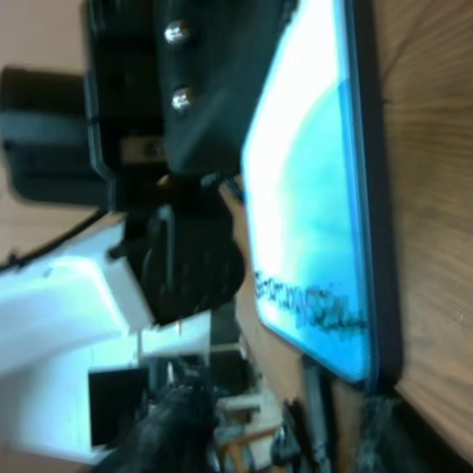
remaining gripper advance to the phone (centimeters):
1.8
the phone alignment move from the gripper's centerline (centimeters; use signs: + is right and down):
(0.4, -4.9)
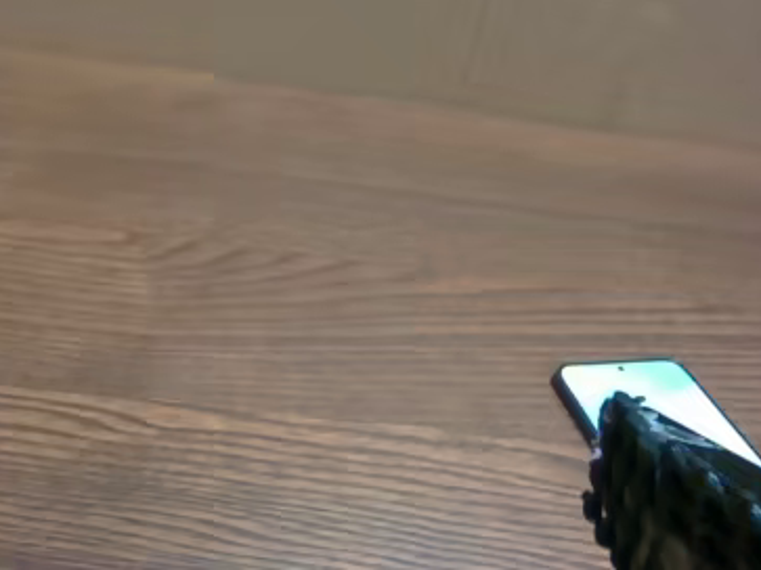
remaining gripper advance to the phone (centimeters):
19.8
